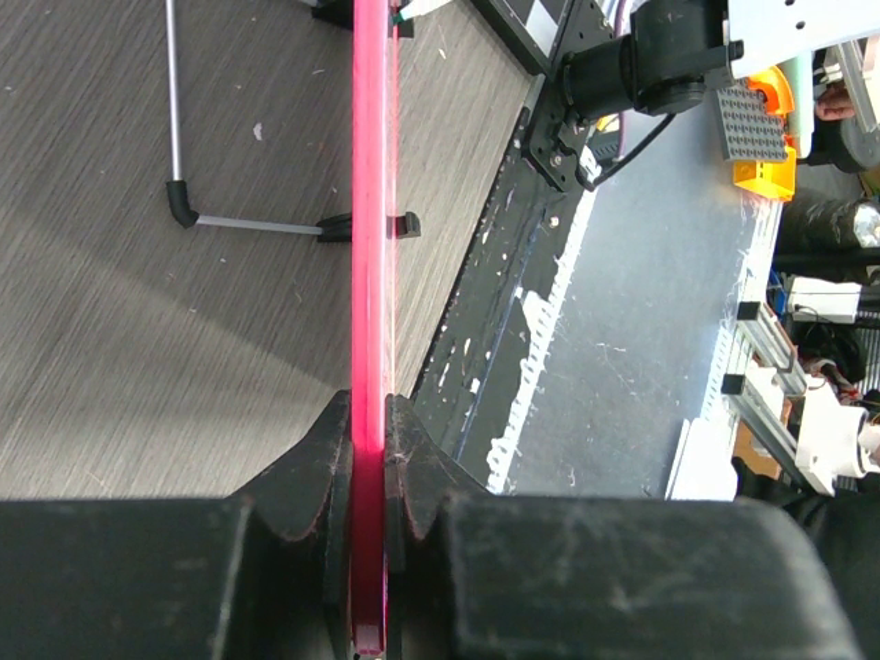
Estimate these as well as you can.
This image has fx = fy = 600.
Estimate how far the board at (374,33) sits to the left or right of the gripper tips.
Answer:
Right by 0.002 m
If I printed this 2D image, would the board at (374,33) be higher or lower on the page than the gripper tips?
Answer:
Higher
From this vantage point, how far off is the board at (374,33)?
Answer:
Approx. 0.104 m
